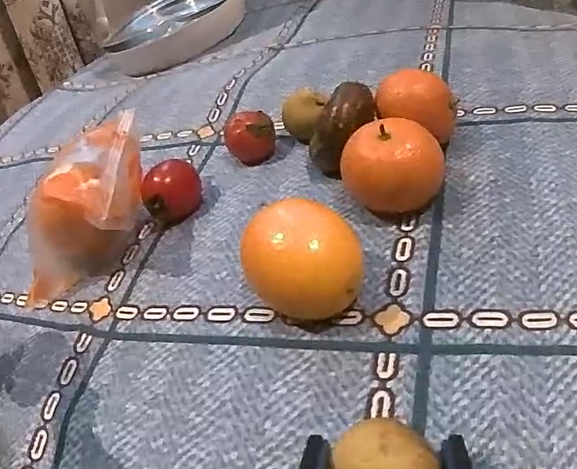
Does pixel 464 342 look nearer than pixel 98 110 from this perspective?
Yes

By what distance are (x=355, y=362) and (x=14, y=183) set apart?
307mm

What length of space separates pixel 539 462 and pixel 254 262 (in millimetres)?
104

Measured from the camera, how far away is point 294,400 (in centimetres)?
14.3

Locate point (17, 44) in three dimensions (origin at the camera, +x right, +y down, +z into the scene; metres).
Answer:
(-0.450, -0.325, 0.670)

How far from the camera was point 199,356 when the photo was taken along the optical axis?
6.61 inches

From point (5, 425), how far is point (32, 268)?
0.274 ft

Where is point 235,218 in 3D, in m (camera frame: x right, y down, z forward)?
(-0.024, -0.007, 0.220)

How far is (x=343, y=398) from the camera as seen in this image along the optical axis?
138 mm

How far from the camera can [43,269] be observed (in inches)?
8.72

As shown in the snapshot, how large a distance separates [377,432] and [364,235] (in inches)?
3.66

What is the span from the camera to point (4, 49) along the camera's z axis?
662 millimetres

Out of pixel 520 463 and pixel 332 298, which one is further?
pixel 332 298

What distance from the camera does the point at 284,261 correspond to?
150mm

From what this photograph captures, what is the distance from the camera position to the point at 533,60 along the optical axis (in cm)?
25.8

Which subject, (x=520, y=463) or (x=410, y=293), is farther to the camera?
(x=410, y=293)

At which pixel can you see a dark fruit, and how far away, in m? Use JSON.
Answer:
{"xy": [341, 125], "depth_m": 0.205}

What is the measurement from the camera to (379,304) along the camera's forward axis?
0.528 feet

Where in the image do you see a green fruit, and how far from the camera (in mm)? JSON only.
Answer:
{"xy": [301, 113], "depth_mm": 243}
